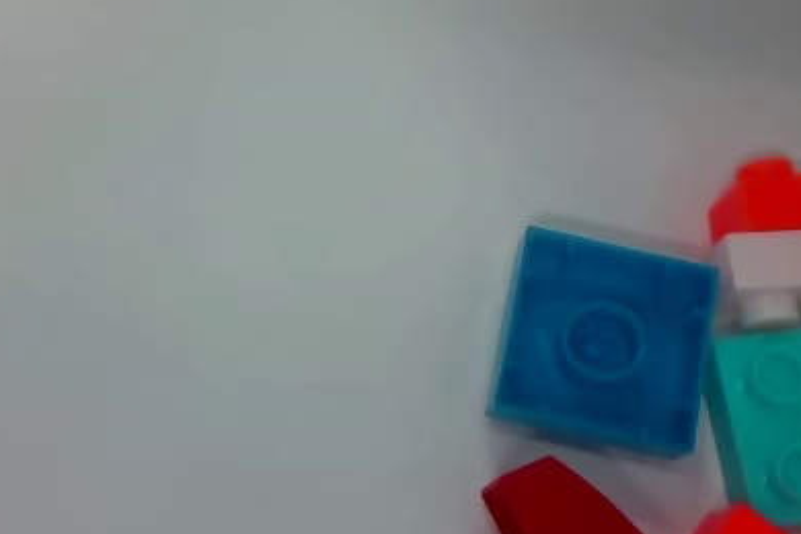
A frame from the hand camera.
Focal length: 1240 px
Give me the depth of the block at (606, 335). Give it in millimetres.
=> About 204 millimetres.
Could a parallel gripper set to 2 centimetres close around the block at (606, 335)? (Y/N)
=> N
